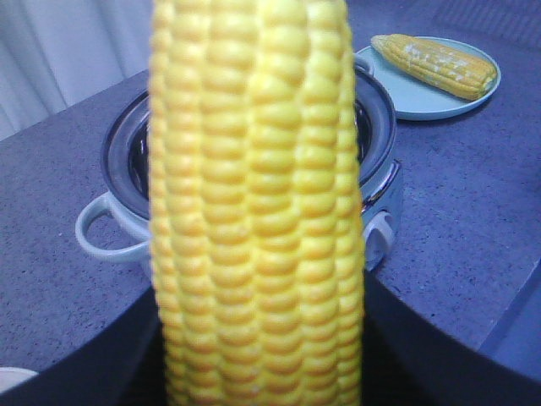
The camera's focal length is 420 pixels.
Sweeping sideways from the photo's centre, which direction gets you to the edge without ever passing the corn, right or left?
Left.
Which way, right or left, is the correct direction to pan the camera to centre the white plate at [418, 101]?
Right.
